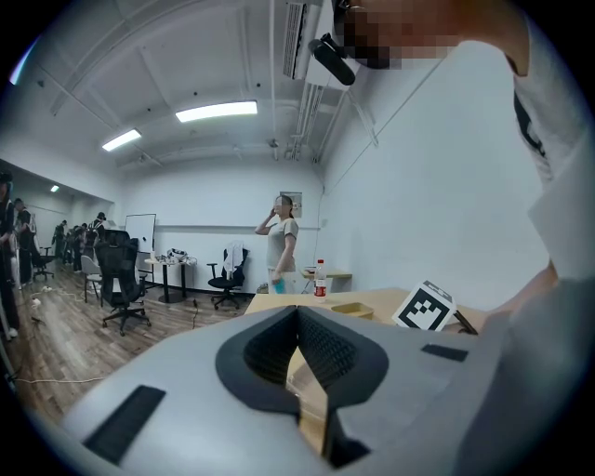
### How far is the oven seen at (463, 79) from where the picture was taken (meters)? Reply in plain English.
I can't see the oven here.

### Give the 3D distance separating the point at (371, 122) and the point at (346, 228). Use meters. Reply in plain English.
The actual distance between the point at (371, 122) and the point at (346, 228) is close to 1.34 m.

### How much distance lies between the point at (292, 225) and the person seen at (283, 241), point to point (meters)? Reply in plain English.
The point at (292, 225) and the person seen at (283, 241) are 0.18 m apart.

